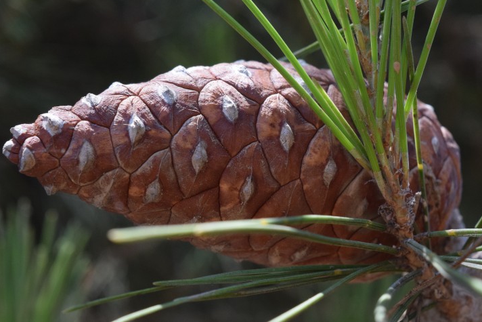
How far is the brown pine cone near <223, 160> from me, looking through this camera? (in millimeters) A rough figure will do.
175 millimeters

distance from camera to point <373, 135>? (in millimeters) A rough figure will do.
173 millimeters

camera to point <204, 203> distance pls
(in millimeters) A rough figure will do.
176 millimeters

